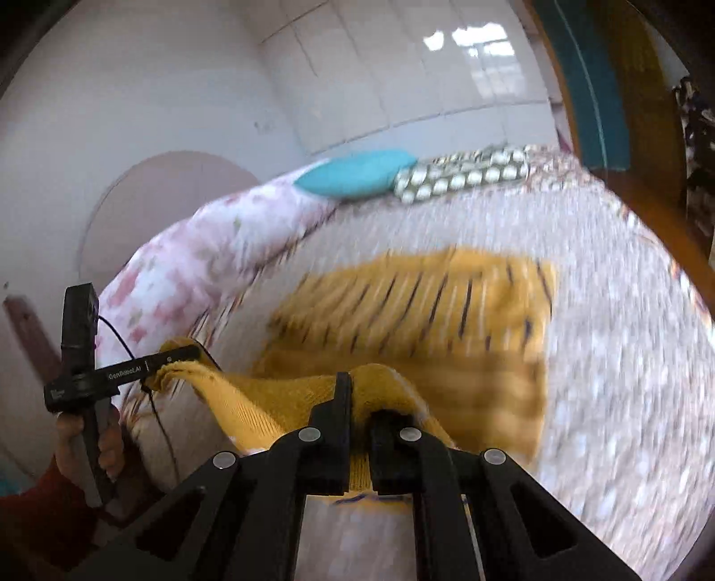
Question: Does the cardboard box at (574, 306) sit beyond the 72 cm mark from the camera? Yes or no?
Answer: not visible

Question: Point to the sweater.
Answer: (425, 304)

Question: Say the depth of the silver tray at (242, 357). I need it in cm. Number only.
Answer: no silver tray visible

